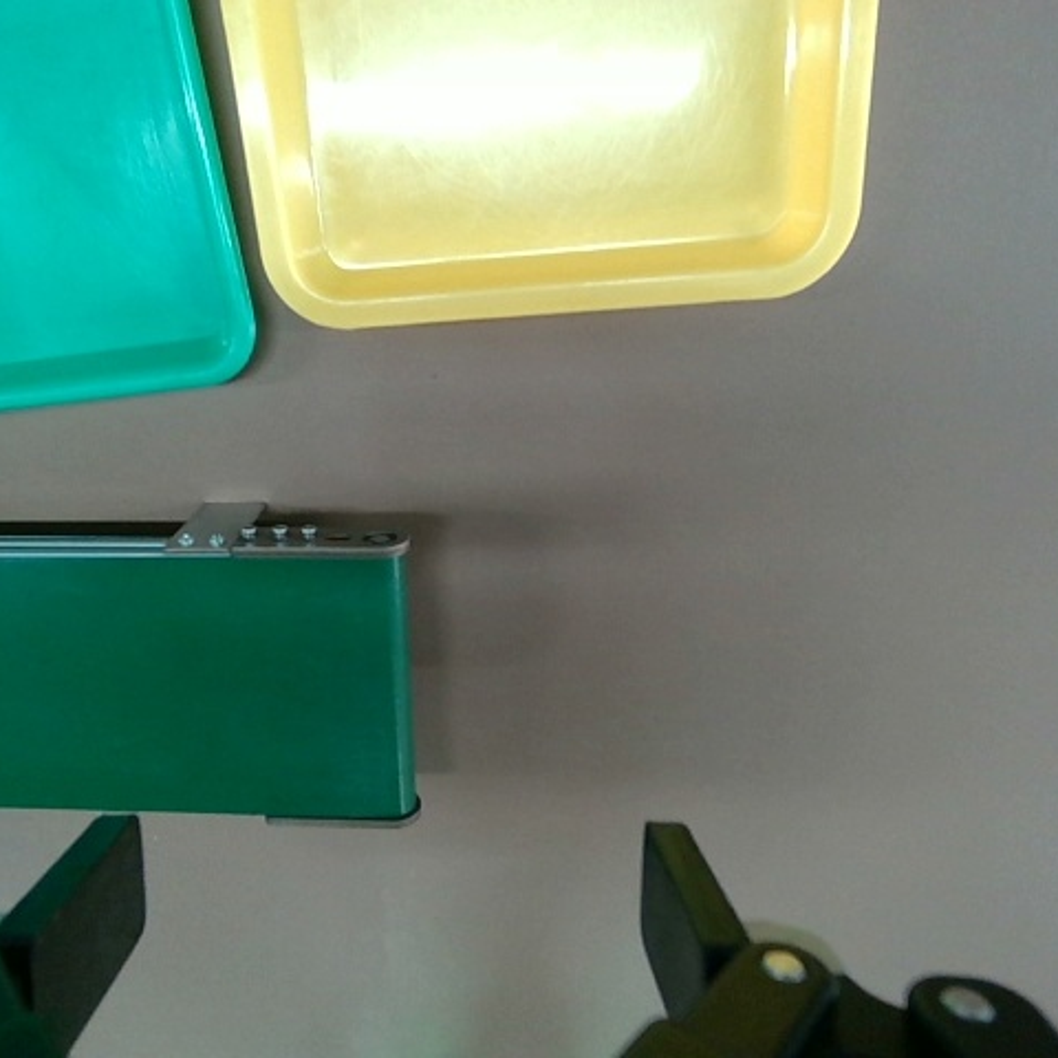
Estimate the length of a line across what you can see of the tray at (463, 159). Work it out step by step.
True span ≈ 26.6 cm
Edges: (247, 164), (862, 164)
Apparent span = 862 - 247 = 615 px
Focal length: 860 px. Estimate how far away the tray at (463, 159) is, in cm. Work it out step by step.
Depth = focal length · true span / apparent span = 860 · 26.6 / 615 = 37.2 cm
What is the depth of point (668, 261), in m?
0.39
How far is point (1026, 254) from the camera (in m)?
0.40
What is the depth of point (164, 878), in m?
0.57
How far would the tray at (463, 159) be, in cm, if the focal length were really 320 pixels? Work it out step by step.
Depth = focal length · true span / apparent span = 320 · 26.6 / 615 = 13.8 cm
